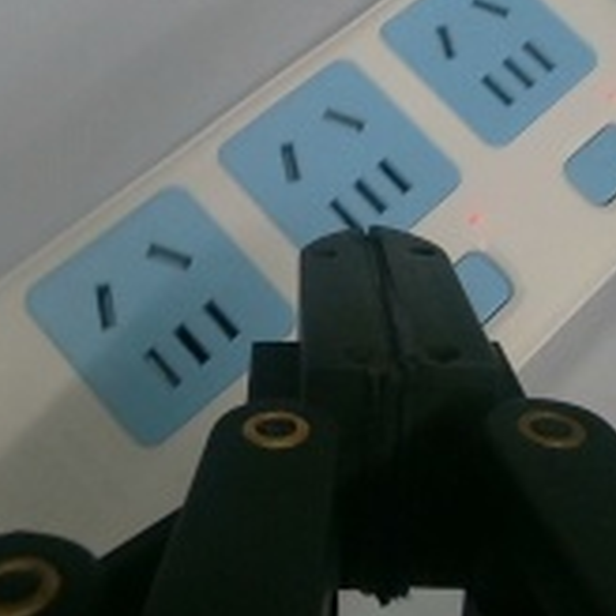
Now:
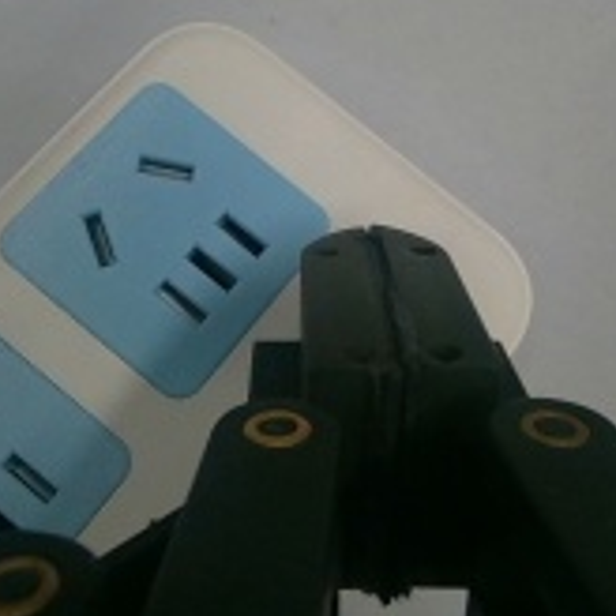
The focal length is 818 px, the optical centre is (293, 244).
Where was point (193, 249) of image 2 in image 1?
[507, 58]
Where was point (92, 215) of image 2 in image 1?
[441, 27]
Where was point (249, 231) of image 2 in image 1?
[543, 55]
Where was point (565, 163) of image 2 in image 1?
out of view
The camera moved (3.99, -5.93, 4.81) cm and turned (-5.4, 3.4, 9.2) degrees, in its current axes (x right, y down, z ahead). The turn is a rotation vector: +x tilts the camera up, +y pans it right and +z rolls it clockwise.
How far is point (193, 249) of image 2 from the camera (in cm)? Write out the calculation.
In image 1: (507, 58)
Lens distortion: small
With the camera's turn undone = (507, 58) rotated by (5.4, -3.4, -9.2) degrees = (422, -51)
Disparity in y = -51 - 249 = -300 px
Pixels from centre = -51 - 244 = -295 px
Depth = (focal length * move down - pixels from centre * move ahead) / disparity = (818 * (-5.93) - (-295) * 4.81) / (-300) = (-4850.74 - (-1418.95)) / (-300) = -3431.79 / (-300) = 11.4 cm
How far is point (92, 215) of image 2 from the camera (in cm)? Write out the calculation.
In image 1: (441, 27)
Lens distortion: small
With the camera's turn undone = (441, 27) rotated by (5.4, -3.4, -9.2) degrees = (352, -73)
Disparity in y = -73 - 215 = -288 px
Pixels from centre = -73 - 244 = -317 px
Depth = (focal length * move down - pixels from centre * move ahead) / disparity = (818 * (-5.93) - (-317) * 4.81) / (-288) = (-4850.74 - (-1524.77)) / (-288) = -3325.97 / (-288) = 11.5 cm
